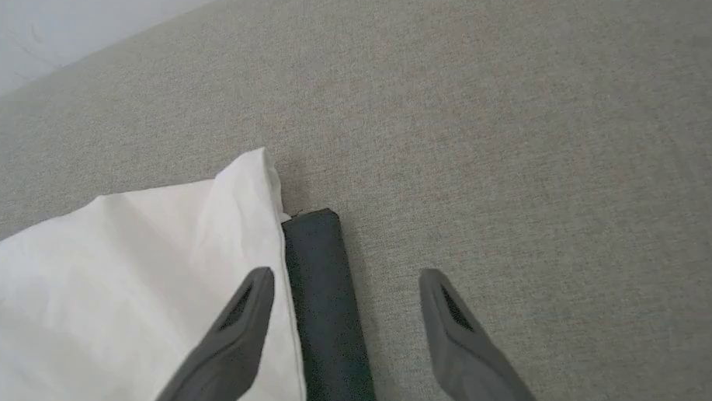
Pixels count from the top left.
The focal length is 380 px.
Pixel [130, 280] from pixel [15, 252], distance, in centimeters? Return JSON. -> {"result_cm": 11.2}
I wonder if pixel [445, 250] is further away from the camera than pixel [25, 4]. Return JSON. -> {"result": false}
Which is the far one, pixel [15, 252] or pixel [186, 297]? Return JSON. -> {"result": "pixel [15, 252]"}
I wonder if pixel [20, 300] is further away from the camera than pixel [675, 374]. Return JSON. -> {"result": true}
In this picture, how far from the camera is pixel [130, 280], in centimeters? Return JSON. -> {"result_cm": 20.4}
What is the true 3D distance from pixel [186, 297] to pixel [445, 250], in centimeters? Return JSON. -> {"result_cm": 13.4}
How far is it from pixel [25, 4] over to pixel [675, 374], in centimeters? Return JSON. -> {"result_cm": 75.6}
